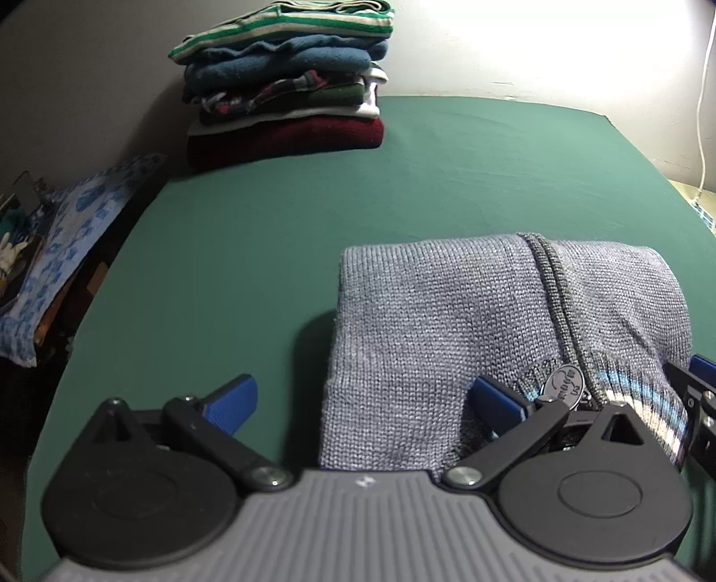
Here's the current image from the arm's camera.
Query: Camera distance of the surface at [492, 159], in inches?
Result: It's about 14.5in away.
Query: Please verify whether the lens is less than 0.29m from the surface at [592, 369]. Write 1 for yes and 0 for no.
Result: 1
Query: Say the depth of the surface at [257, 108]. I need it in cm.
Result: About 33.9cm from the camera.
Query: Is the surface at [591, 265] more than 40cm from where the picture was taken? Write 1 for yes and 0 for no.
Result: 0
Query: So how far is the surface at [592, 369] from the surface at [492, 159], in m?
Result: Around 0.314m.
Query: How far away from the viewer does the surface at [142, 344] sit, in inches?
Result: Roughly 8.8in from the viewpoint.
